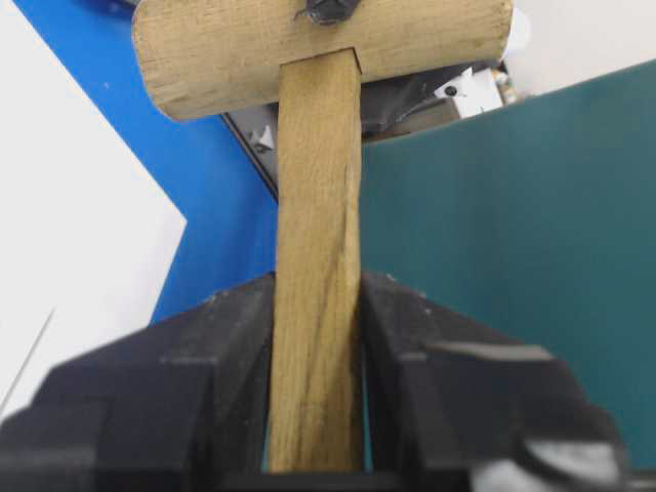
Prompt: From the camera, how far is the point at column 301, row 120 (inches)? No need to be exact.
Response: Roughly 6 in.

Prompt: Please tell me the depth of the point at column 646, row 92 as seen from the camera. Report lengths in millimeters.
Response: I'd estimate 575 mm.

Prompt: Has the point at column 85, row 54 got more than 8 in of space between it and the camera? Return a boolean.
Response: True

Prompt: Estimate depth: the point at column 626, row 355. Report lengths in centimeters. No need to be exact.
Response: Around 43 cm.

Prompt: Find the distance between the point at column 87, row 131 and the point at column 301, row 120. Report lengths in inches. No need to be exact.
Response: About 13 in apart.

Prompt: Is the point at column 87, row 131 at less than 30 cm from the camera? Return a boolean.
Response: False

